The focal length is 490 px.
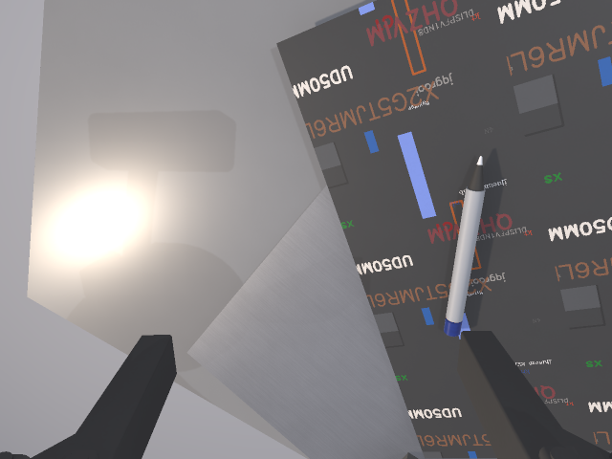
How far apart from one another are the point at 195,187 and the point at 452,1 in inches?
6.61

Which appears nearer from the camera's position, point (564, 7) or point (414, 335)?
point (564, 7)

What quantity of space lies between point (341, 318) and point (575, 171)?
145mm

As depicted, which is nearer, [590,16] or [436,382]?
[590,16]

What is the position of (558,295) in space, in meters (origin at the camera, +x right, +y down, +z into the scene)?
(0.116, 0.030, 0.225)

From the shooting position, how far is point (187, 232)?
11.91 inches

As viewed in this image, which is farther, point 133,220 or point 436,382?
point 133,220

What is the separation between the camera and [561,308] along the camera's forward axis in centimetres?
22.7

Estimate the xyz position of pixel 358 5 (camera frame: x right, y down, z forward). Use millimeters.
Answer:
(23, -100, 219)

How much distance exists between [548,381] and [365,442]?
0.127m

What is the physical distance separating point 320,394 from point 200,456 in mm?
1370

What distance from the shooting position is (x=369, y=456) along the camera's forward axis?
12.70 inches

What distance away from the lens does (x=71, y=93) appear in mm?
291

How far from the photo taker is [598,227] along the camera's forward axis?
0.683ft

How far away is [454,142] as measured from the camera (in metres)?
0.215

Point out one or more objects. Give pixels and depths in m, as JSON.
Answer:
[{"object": "pen", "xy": [465, 251], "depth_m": 0.224}, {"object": "book", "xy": [412, 169], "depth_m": 0.226}]

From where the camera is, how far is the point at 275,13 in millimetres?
232

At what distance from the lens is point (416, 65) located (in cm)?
20.8
